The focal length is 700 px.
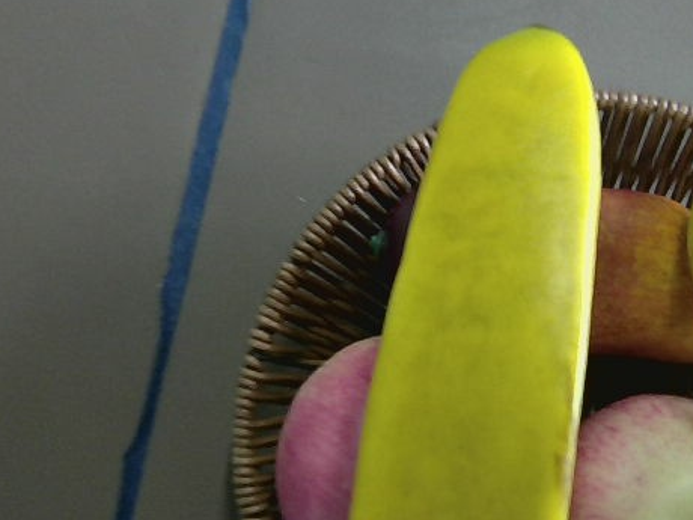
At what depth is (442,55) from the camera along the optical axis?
283 millimetres

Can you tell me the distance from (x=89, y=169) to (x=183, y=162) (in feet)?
0.128

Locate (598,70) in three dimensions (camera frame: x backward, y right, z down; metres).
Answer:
(-0.278, 0.102, -0.077)

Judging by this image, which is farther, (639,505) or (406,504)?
(639,505)

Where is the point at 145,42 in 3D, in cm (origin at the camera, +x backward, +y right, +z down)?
(-29.4, -8.4, -9.1)

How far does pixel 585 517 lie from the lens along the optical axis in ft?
0.644

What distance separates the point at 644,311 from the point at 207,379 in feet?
0.537

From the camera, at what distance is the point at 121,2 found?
296 mm

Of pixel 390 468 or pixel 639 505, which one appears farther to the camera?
pixel 639 505

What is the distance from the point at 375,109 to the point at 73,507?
198mm

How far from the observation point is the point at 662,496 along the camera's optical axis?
0.612ft

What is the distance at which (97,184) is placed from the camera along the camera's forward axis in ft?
0.949

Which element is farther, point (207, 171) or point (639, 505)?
point (207, 171)

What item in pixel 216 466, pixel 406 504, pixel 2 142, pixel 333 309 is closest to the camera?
pixel 406 504

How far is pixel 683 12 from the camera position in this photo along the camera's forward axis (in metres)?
0.278

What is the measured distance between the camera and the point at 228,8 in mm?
292

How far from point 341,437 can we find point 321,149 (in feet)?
0.430

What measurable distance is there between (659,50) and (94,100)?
233 millimetres

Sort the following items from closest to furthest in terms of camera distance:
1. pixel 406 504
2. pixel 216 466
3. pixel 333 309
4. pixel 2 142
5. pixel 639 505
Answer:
pixel 406 504
pixel 639 505
pixel 333 309
pixel 216 466
pixel 2 142

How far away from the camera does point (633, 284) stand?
20.7 centimetres

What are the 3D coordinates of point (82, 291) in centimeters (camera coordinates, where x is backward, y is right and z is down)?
(-28.5, -10.6, 1.3)

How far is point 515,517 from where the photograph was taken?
4.55 inches

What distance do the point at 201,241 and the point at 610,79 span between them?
7.01 inches
